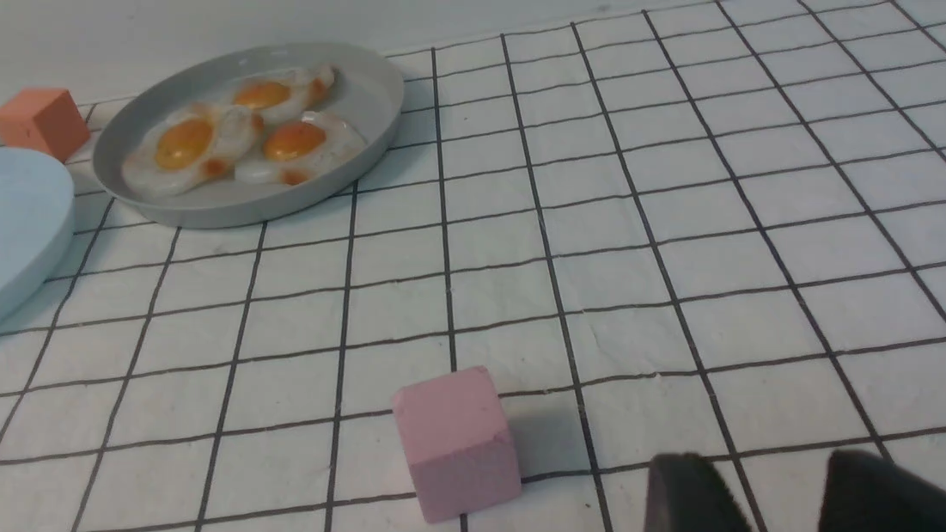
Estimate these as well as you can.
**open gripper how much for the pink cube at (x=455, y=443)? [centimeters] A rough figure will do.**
3 centimeters

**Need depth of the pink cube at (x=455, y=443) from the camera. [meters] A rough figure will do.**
0.25 meters

